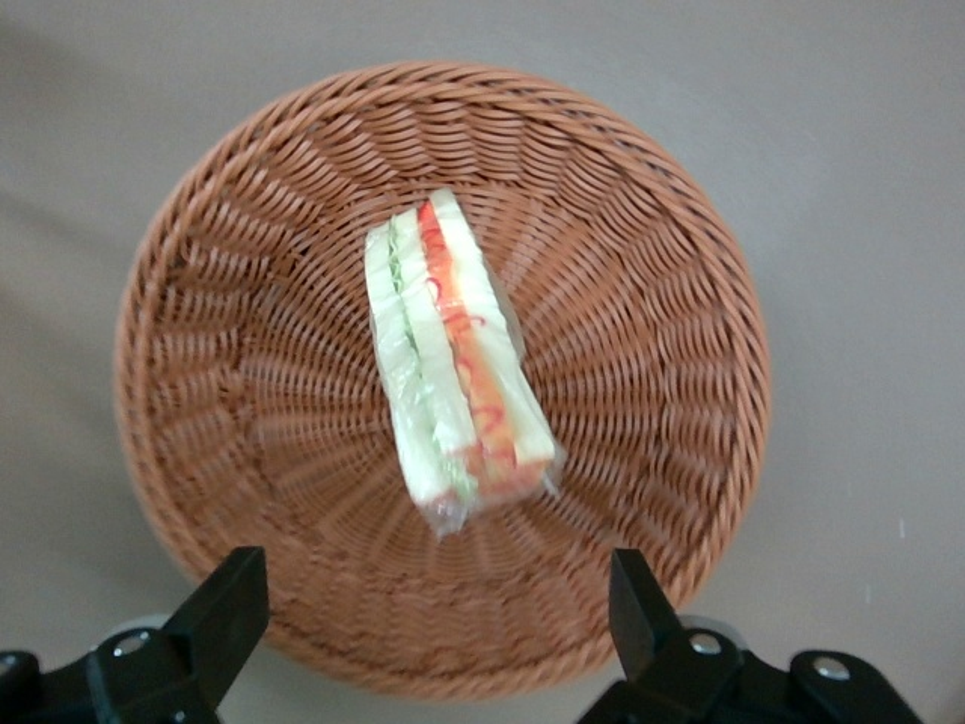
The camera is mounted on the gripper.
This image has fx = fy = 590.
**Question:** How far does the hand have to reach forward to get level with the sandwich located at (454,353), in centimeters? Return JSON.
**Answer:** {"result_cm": 5}

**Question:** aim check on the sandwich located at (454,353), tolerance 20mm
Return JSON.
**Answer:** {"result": false}

